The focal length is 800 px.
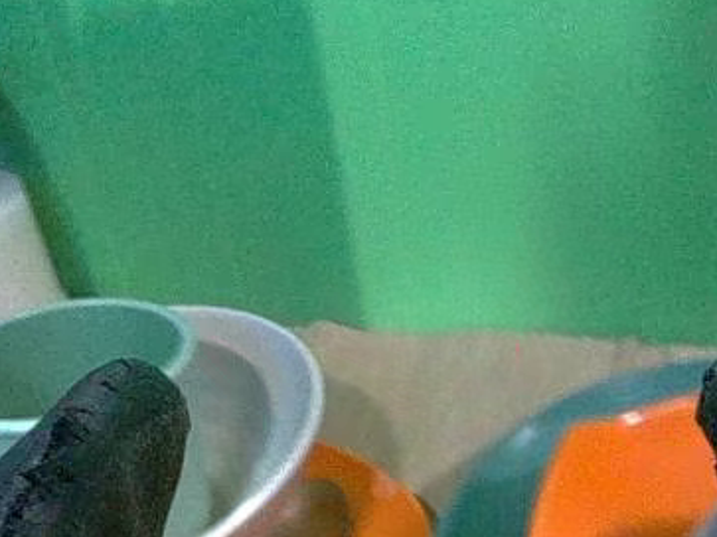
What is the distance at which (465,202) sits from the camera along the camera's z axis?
0.380 metres

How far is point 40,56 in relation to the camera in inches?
16.66

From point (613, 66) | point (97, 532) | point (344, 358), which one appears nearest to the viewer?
point (97, 532)

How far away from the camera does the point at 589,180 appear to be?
35.5 cm

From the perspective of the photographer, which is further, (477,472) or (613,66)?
(613,66)

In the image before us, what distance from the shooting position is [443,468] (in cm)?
32.2

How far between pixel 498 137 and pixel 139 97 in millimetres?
183

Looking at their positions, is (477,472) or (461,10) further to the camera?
(461,10)

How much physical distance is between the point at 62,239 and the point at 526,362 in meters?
0.277

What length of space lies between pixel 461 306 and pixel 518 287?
0.032 metres

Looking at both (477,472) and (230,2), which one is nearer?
(477,472)

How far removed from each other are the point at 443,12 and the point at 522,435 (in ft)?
0.587

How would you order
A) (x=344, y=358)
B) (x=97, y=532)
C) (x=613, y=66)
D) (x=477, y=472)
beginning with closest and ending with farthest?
(x=97, y=532)
(x=477, y=472)
(x=613, y=66)
(x=344, y=358)

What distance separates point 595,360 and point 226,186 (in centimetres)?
20.5

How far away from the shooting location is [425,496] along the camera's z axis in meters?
0.308

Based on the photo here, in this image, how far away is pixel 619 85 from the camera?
1.092 ft

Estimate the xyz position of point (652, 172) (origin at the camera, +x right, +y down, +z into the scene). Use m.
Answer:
(0.127, -0.041, 0.344)

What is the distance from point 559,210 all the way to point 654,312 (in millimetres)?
68

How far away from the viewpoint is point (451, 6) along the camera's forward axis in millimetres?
341

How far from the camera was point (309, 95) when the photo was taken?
0.381 meters

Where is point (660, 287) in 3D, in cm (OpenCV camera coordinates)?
(14.0, 0.9, 36.7)

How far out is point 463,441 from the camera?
1.107ft

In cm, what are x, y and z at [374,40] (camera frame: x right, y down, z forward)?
(0.7, -10.0, 35.9)
